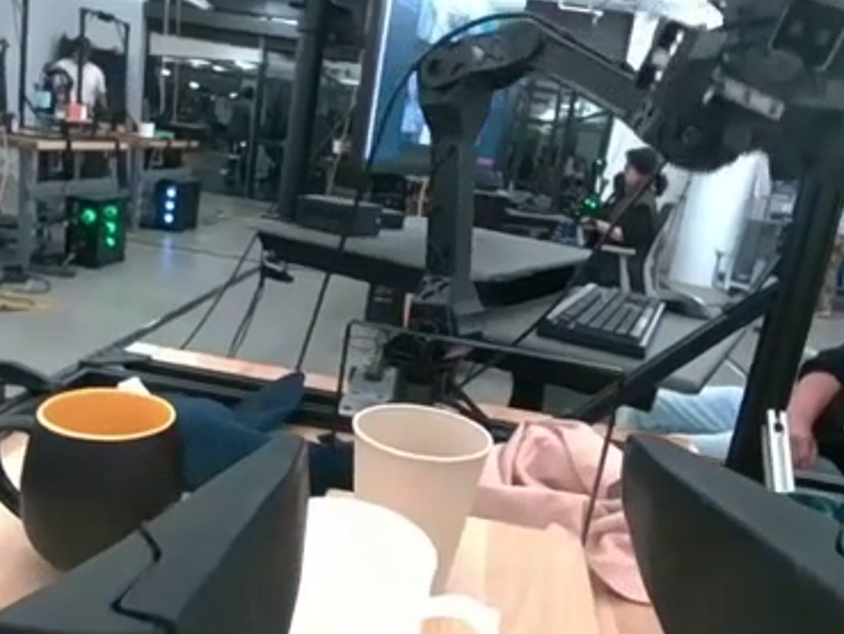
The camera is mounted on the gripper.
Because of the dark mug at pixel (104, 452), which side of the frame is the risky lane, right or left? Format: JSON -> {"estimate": "left"}
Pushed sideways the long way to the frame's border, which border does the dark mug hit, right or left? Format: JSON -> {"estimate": "right"}
